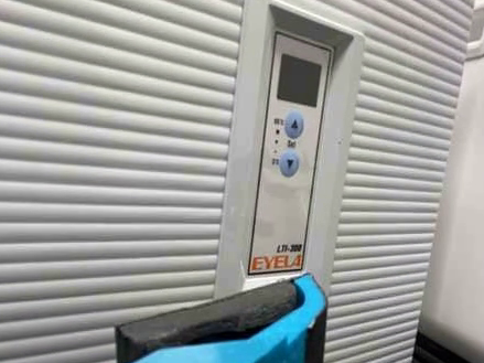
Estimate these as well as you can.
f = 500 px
Estimate depth: the control strip at x=294, y=190.
(A) 3.6 inches
(B) 2.2 inches
(C) 5.9 inches
(D) 9.7 inches
-> D
Looking at this picture, how long is the control strip at x=294, y=190?
(A) 2.3 inches
(B) 8.5 inches
(C) 1.2 inches
(D) 4.4 inches
-> D
